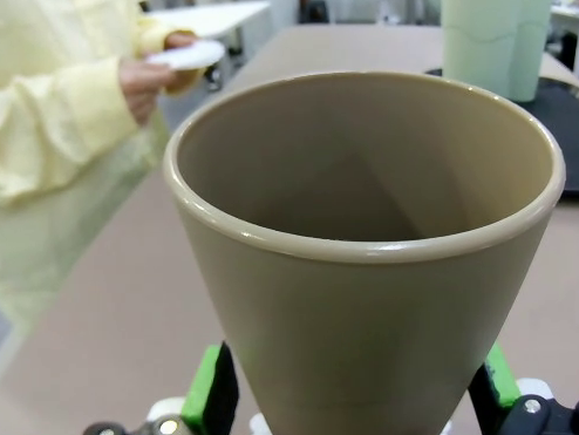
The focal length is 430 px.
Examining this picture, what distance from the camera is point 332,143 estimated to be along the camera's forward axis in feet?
0.427

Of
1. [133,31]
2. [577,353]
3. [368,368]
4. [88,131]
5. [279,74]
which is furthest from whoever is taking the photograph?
[279,74]

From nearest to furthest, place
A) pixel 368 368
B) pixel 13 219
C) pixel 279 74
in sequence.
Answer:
1. pixel 368 368
2. pixel 13 219
3. pixel 279 74

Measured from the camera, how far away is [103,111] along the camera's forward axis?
399 mm

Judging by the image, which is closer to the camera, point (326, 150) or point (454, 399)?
point (454, 399)

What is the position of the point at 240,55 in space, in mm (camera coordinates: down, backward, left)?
(-1566, -3947, 485)

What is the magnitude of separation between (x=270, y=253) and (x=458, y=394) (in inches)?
2.87

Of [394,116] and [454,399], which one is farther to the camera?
[394,116]

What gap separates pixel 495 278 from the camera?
67mm

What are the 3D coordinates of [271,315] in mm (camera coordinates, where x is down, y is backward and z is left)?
(17, -73, 3)

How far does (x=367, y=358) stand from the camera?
74 millimetres

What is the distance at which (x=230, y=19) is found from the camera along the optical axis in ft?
3.996

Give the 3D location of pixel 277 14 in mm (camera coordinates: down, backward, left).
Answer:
(-1970, -3854, 138)

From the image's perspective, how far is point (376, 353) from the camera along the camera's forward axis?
0.073 m

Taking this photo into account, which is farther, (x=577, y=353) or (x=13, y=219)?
(x=13, y=219)

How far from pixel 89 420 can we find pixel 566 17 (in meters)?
2.693

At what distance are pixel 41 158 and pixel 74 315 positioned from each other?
21.8cm

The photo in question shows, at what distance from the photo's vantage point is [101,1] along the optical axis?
1.554 ft

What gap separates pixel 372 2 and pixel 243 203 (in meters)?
4.954

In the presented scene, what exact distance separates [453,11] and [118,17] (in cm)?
42.3

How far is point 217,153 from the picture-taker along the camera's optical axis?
0.362ft

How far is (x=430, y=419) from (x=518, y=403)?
2.3 centimetres

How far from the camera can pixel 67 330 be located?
254 millimetres
